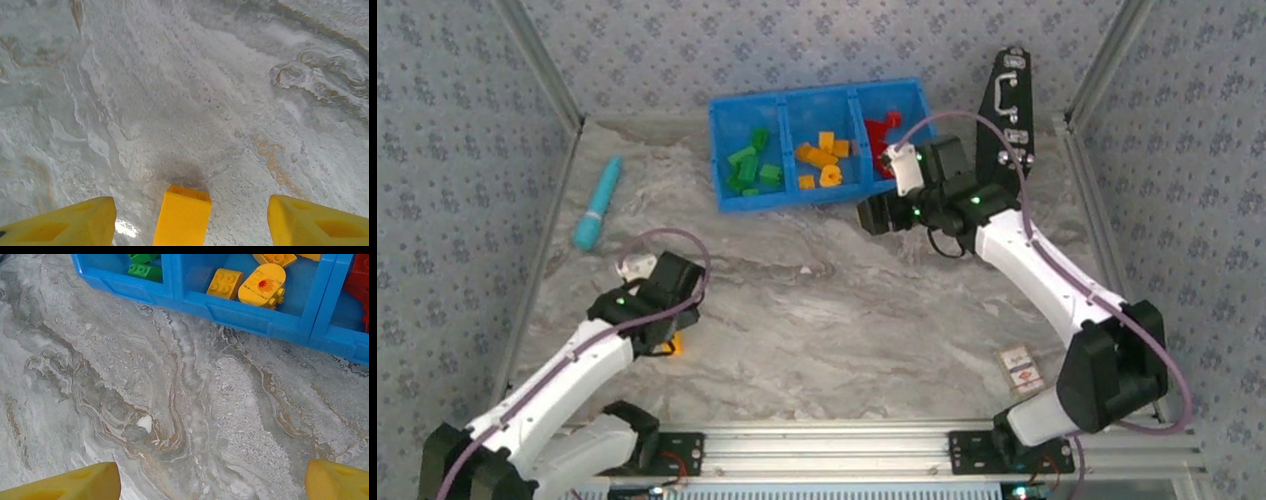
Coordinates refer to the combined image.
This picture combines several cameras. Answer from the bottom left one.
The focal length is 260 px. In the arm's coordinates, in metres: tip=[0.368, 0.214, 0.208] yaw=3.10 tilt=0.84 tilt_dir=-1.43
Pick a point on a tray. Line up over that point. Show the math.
Tray: pixel (262, 320)
Going straight down, the gripper lands at: (250, 476)
Offset right in the image: about 0.027 m
Offset up in the image: about 0.148 m
Image right, in the arm's axes = (cos(yaw), sin(yaw)) = (cos(3.10), sin(3.10)) = (-0.999, 0.042)
Image up, in the arm's axes = (-sin(yaw), cos(yaw)) = (-0.042, -0.999)
Move = offset right * image right + offset up * image up = 0.027 * (-0.999, 0.042) + 0.148 * (-0.042, -0.999) = (-0.033, -0.147) m
New position = tip + move = (0.368, 0.214) + (-0.033, -0.147) = (0.335, 0.067) m
Length of the move = sqrt((-0.033)^2 + (-0.147)^2) = 0.151 m
Already lined up (within 0.02 m)? 0.151 >= 0.02, so no
